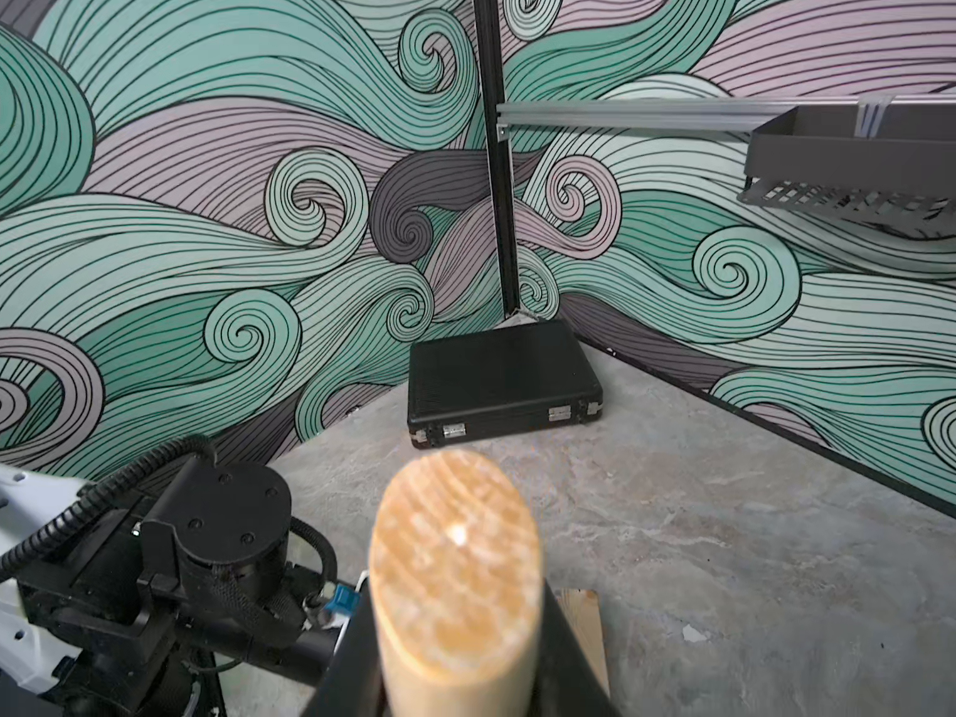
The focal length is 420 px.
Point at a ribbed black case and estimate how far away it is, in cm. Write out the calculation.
Location: (504, 381)
Opposite edges: (408, 397), (590, 367)
Apparent size = √((590 - 408)² + (397 - 367)²) = 184 px
Actual size ≈ 29.8 cm
Depth = focal length × actual size / apparent size = 420 × 29.8 / 184 = 68.0 cm
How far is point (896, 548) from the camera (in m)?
0.464
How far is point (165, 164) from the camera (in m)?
0.538
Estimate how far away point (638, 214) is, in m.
0.681
